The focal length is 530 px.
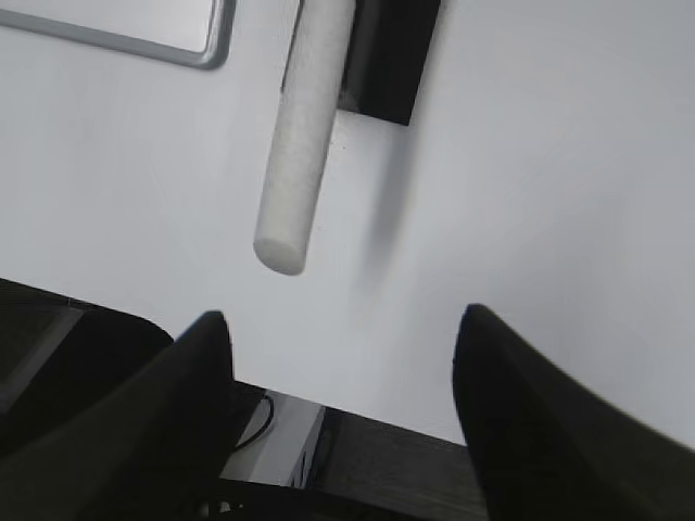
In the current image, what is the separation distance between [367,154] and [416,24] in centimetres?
7.8

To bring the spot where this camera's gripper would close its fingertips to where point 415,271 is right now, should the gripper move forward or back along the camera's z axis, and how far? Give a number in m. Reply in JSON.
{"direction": "forward", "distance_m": 0.210}

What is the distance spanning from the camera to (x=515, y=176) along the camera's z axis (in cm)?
31.8

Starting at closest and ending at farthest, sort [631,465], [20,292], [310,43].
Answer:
[631,465], [310,43], [20,292]

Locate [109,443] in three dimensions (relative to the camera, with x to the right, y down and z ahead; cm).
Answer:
(-3.2, 2.7, 7.1)

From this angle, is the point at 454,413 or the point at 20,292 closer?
the point at 454,413

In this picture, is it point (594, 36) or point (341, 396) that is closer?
point (594, 36)

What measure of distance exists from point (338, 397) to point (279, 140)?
21.7 cm

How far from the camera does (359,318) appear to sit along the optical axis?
338 millimetres

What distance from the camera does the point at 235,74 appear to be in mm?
320

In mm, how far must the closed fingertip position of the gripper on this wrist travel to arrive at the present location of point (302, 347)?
229

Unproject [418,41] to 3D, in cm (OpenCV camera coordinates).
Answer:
(3.9, -11.4, 30.6)

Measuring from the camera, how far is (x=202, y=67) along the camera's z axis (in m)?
0.317

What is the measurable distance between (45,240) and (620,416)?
356mm

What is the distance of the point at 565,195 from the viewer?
1.040 feet

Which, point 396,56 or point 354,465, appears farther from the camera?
point 354,465

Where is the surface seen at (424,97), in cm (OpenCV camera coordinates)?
(4.4, -8.5, 31.5)

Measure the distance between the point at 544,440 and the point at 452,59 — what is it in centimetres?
27.3

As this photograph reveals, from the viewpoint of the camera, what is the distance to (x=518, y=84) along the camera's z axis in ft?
1.016

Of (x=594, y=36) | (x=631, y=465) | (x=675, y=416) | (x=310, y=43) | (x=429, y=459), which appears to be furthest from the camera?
(x=429, y=459)

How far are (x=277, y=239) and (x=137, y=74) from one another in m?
0.204

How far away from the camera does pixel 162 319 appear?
347 mm

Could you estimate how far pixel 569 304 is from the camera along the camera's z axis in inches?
12.86

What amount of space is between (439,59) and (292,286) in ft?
0.535

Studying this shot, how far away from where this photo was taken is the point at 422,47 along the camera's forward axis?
307mm

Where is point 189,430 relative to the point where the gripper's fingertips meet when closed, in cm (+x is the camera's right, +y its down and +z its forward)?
(-2.6, 0.7, -2.9)

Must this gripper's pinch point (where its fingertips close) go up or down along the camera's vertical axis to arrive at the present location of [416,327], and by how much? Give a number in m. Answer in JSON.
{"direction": "down", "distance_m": 0.029}
